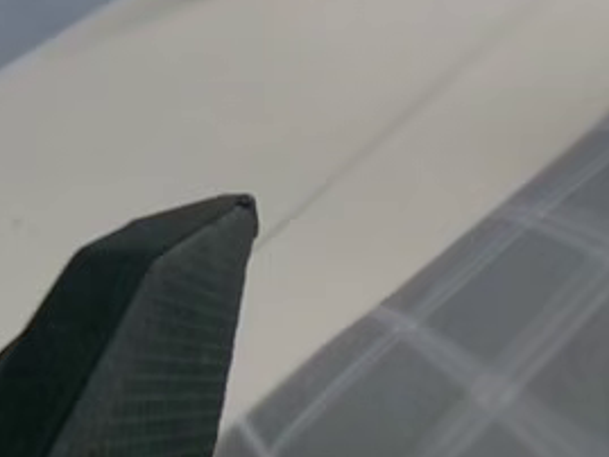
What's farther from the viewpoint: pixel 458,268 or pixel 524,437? The farther one is pixel 458,268.
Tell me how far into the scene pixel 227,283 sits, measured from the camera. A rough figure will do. Close to 99 mm.
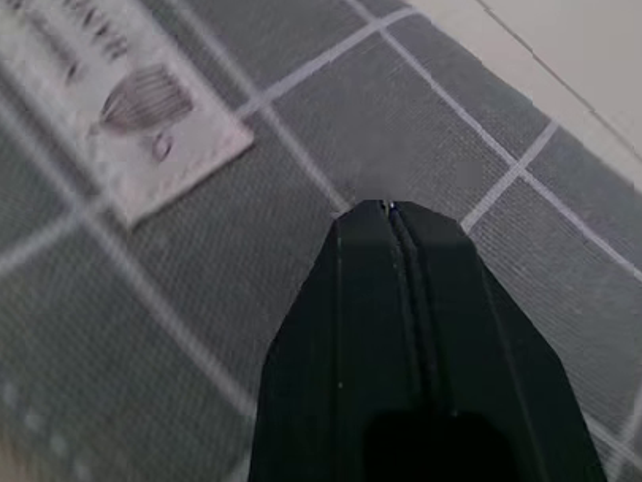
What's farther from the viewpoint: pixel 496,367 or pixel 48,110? The farther one is pixel 48,110.
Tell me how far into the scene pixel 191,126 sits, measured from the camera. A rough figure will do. Close to 98 mm.
